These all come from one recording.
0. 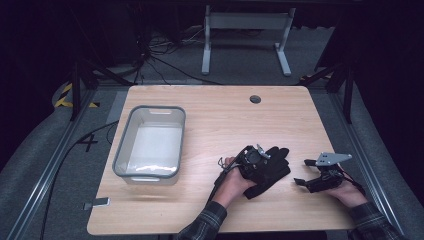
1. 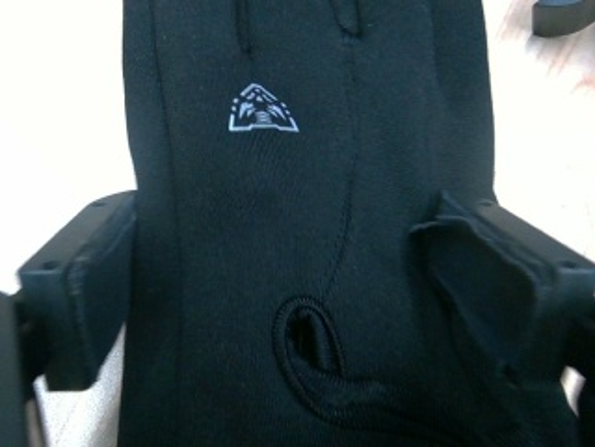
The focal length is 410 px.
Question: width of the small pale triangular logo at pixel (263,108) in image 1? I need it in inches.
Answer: Roughly 0.5 in.

